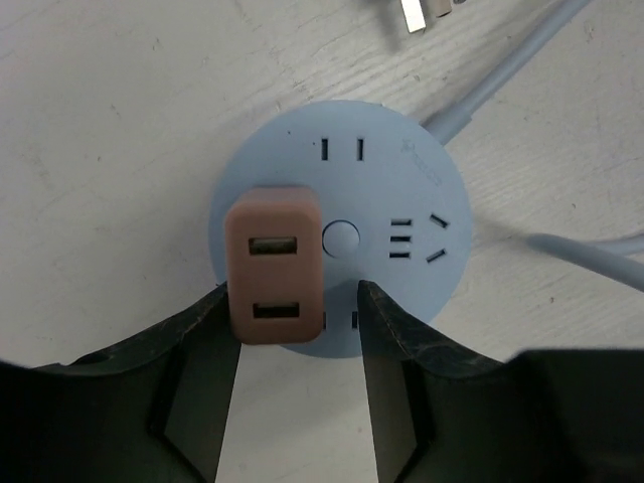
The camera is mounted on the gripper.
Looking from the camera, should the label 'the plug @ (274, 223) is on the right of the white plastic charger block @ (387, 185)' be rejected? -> Yes.
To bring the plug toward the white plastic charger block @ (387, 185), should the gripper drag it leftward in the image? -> No.
